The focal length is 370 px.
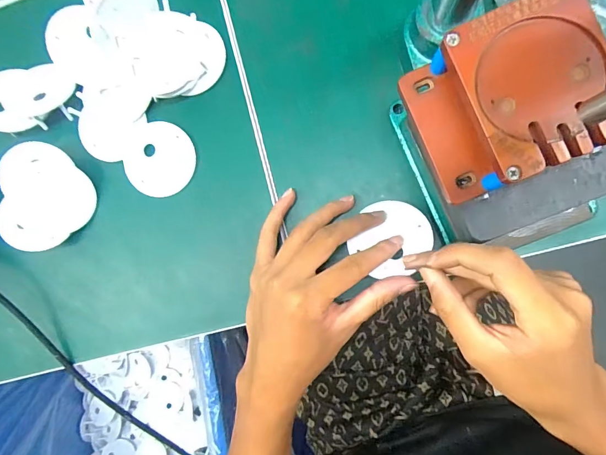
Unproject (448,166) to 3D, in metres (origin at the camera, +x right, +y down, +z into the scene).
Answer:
(0.089, -0.038, 0.230)

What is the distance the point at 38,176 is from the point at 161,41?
15.2 centimetres

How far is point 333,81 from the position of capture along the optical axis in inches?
12.34

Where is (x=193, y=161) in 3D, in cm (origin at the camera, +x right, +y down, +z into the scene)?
(-9.4, -5.7, 32.4)

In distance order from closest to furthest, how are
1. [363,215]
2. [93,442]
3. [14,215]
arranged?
1. [363,215]
2. [14,215]
3. [93,442]

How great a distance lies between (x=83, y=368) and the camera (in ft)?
2.25

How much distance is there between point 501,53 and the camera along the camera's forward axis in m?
0.19

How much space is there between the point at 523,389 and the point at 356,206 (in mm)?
166

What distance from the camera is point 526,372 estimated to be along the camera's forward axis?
8.45 inches

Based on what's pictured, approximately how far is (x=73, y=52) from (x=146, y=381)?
0.64m

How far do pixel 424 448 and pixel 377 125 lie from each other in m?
0.30

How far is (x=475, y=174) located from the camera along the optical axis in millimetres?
230

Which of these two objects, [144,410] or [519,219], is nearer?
[519,219]

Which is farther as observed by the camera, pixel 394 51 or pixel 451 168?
pixel 394 51

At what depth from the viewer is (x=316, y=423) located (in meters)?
0.42

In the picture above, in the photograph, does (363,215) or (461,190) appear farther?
(363,215)

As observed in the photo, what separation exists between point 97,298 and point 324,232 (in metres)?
0.22

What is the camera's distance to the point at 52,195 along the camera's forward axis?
318 millimetres

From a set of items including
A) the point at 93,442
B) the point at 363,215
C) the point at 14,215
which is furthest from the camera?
the point at 93,442

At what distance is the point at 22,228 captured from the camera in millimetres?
313

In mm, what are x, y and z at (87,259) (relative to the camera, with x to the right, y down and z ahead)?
(-190, 28, 331)

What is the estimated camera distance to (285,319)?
0.25 m

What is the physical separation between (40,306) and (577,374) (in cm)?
40.8
